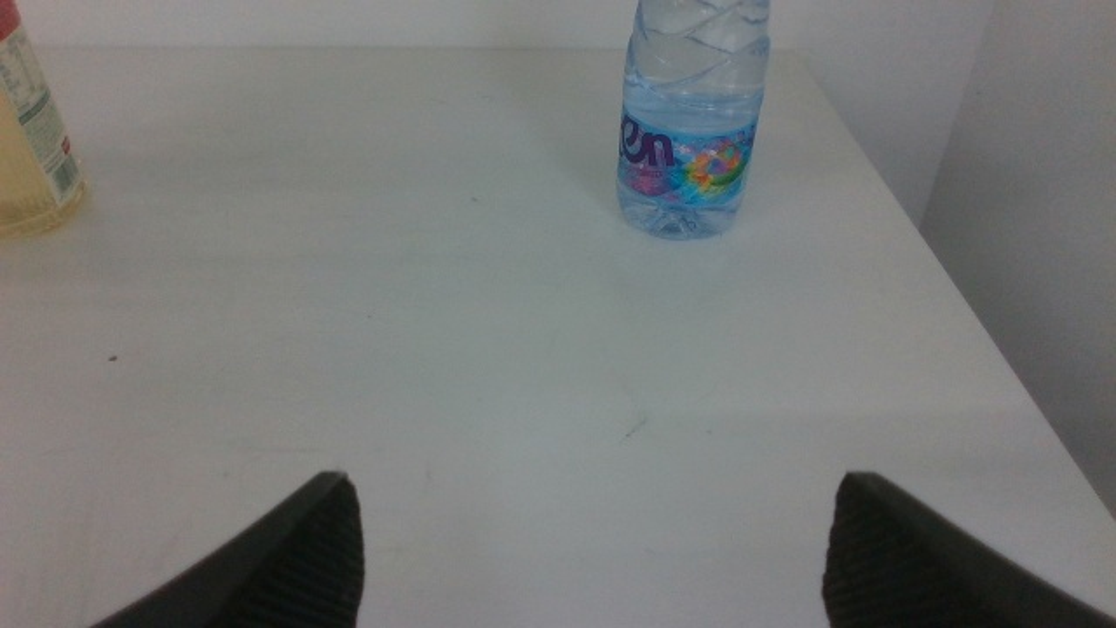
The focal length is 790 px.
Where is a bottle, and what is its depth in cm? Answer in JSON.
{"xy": [700, 44], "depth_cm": 33.9}
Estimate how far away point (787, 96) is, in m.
0.541
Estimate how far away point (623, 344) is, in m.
0.338
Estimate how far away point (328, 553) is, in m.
0.102
